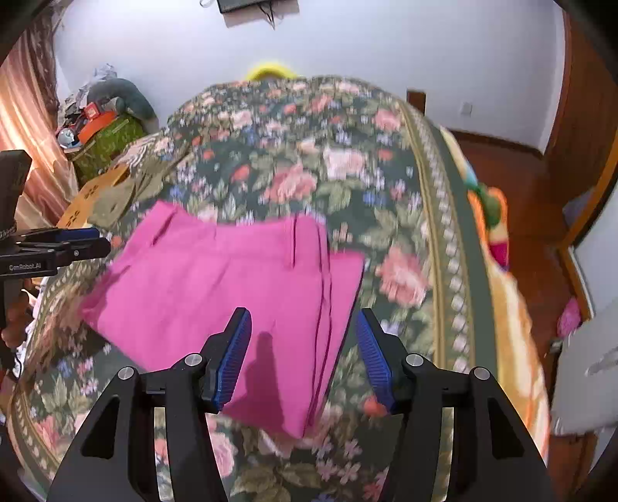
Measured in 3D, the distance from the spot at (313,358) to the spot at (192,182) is 11.1 inches.
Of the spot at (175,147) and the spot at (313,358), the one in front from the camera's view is the spot at (313,358).
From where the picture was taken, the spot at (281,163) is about 10.9 inches away.
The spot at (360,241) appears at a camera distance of 8.6 inches.
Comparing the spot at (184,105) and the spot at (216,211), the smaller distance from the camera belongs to the spot at (216,211).
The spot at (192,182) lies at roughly 11.7 inches from the camera.
